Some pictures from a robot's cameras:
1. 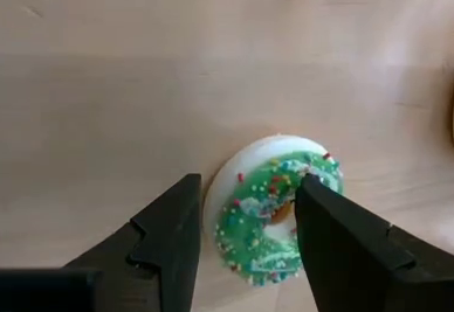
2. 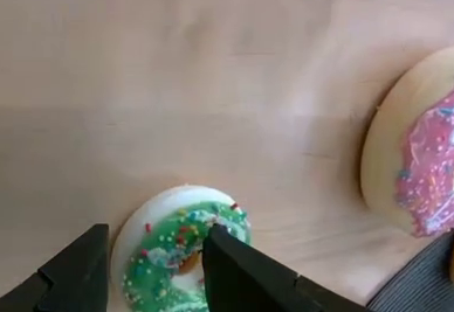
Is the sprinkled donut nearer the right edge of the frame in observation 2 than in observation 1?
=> no
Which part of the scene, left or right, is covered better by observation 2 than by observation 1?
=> right
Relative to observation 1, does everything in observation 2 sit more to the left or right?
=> left
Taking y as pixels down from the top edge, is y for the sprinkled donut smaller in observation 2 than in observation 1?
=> no
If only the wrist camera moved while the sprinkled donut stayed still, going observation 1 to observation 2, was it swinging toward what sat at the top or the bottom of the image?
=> the top
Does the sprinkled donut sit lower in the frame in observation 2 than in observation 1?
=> yes
